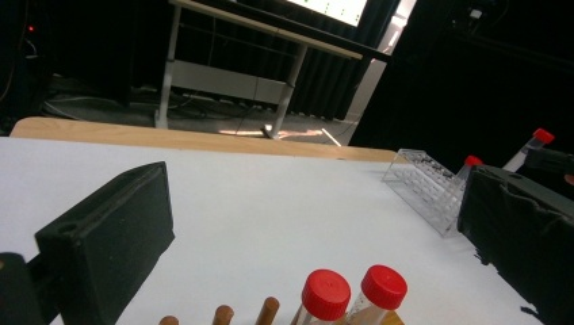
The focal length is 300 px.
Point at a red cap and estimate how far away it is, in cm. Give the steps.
Position in the image: (325, 295)
Edges: (305, 287), (347, 303)
Size in the image = √((347 − 305)² + (303 − 287)²) = 45 px
True size ≈ 1.9 cm
Depth = focal length × true size ÷ size in the image = 300 × 1.9 ÷ 45 = 12.7 cm
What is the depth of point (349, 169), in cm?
57.0
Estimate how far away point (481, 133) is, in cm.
114.8
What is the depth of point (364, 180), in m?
0.550
